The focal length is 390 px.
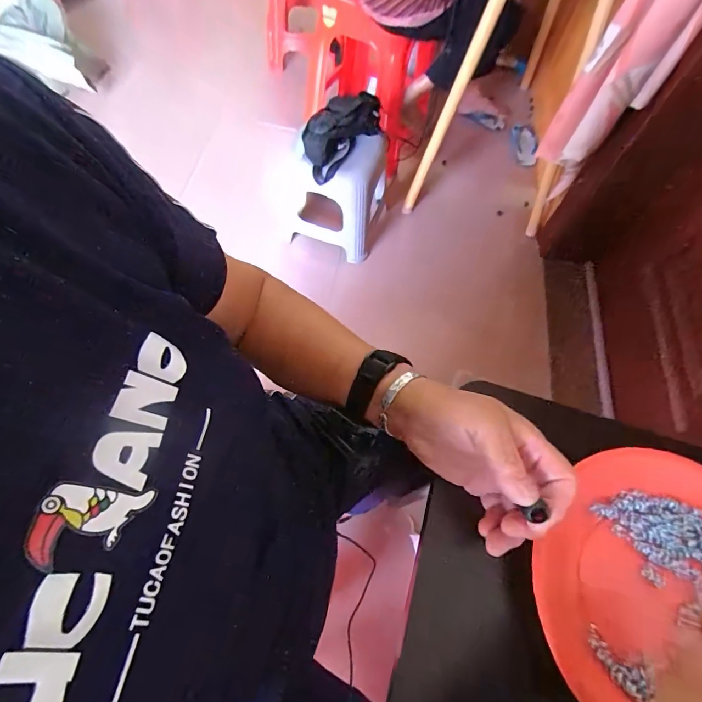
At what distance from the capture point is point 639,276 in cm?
120.3

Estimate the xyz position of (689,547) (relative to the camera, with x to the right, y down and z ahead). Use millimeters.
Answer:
(256, 149, 299)

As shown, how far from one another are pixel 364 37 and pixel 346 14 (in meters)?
0.081

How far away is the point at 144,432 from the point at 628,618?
38.4cm

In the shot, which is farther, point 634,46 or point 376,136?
point 376,136

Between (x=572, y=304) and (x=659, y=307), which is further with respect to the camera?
(x=572, y=304)

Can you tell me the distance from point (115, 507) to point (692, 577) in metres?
0.390

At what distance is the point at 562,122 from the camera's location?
1.084 meters

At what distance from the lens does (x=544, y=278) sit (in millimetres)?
1412

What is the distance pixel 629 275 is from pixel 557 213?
305 mm

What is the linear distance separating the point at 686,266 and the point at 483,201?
731 millimetres

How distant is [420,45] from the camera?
1.361 meters

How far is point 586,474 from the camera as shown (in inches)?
12.24

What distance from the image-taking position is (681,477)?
0.310m

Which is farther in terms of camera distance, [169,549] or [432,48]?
[432,48]

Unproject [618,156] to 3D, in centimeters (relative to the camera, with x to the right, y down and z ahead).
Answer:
(73.3, -53.4, 108.2)

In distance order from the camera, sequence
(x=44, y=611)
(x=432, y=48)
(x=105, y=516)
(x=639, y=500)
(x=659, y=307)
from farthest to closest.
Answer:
(x=432, y=48), (x=659, y=307), (x=639, y=500), (x=105, y=516), (x=44, y=611)

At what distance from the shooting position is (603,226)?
1246mm

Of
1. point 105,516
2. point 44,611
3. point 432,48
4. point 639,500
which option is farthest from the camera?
point 432,48

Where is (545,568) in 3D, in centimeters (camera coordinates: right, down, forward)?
(13.8, 15.5, 28.0)

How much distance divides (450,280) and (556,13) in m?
1.176

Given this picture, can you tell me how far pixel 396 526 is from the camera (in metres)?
1.008

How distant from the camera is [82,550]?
0.162m
